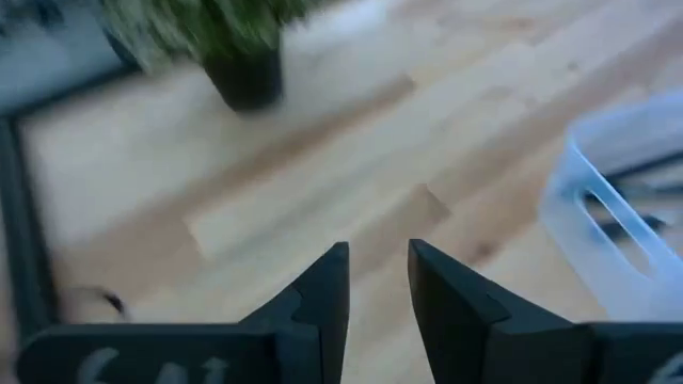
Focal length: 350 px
Can you tell how far the point at (536, 134) is from the camera? Round it.
Around 0.33 meters

Tell me if the point at (597, 248) is farther away than the point at (291, 154). (Y/N)
N

i need the depth for the point at (640, 22)
Round it.
Around 0.41 meters

I'd like to know the distance between the point at (536, 134) and the point at (65, 316). Round it.
Around 0.43 meters

What depth would a depth sensor at the camera report for the point at (636, 266)? Round it.
Around 0.25 meters

Guess how far the point at (148, 241) is from the lens. Round it.
Around 0.29 meters

